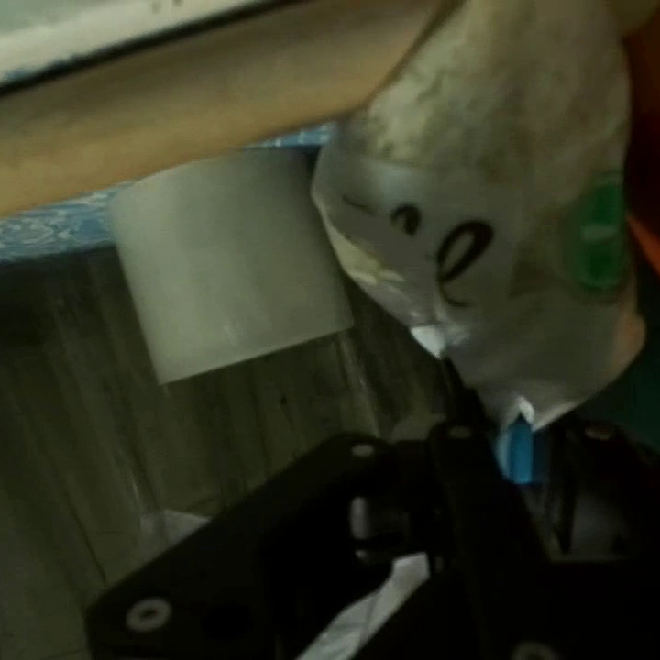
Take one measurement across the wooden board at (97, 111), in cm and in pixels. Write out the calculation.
True size ≈ 1.6 cm
Opposite edges: (84, 69), (119, 182)
Size in pixels = sqrt((119 - 84)^2 + (182 - 69)^2) = 118 px
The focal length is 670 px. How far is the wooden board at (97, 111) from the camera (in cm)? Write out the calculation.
Distance = focal length * true size / size in pixels = 670 * 1.6 / 118 = 9.1 cm
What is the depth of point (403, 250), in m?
0.119
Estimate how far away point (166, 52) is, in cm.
9.1
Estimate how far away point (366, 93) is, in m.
0.099
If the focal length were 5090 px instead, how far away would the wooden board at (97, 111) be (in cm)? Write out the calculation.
Distance = focal length * true size / size in pixels = 5090 * 1.6 / 118 = 69.0 cm
